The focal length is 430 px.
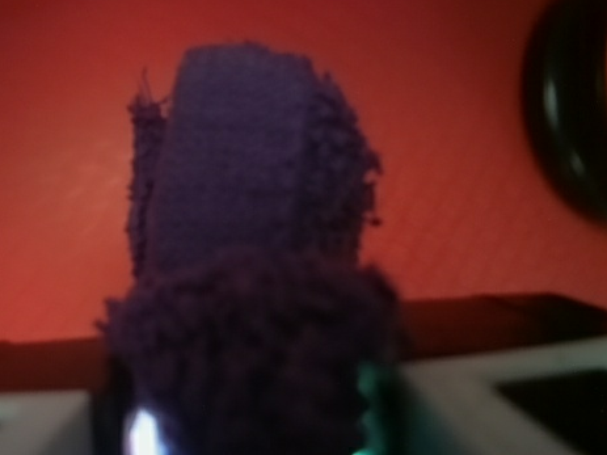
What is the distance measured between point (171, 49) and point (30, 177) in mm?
52

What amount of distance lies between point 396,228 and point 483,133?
0.139 ft

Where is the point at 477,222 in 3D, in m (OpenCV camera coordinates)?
(0.056, -0.002, 0.145)

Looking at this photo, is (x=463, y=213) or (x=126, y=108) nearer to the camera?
(x=126, y=108)

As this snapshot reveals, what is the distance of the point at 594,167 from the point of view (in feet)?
0.427

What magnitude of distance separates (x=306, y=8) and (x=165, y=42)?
0.042 metres

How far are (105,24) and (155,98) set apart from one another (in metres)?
0.025

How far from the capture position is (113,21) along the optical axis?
0.359 ft

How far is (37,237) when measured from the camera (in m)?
0.109

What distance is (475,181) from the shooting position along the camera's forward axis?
14.4 centimetres

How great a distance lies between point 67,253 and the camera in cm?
11.1

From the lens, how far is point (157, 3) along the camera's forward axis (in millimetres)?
112

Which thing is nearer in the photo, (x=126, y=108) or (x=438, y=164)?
(x=126, y=108)

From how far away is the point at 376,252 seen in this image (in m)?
0.137

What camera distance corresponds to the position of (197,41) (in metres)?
0.116

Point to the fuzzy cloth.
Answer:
(253, 272)

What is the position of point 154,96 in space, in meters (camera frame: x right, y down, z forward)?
(-0.041, -0.036, 0.114)
